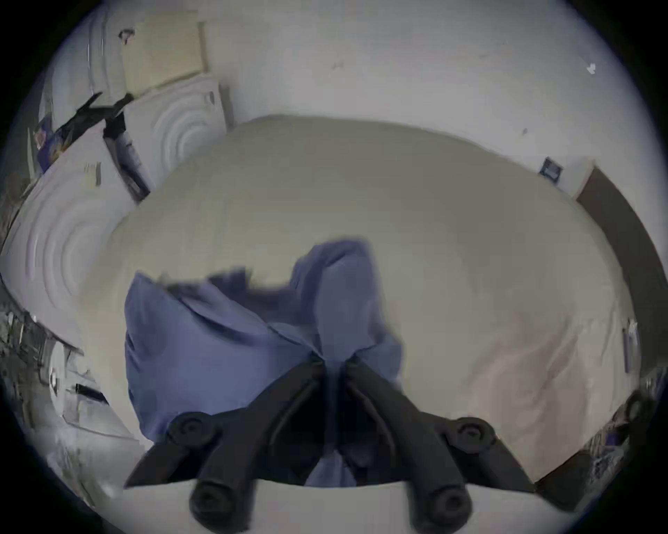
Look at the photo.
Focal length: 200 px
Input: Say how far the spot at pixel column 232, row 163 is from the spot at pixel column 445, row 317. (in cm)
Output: 59.6 cm
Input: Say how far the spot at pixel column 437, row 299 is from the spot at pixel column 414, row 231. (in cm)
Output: 11.5 cm
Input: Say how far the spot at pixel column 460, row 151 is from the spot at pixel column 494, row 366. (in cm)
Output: 73.1 cm
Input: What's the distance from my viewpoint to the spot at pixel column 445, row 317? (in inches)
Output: 8.1 in
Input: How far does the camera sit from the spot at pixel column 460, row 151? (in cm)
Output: 55.5 cm
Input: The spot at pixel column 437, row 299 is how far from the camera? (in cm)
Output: 22.0 cm
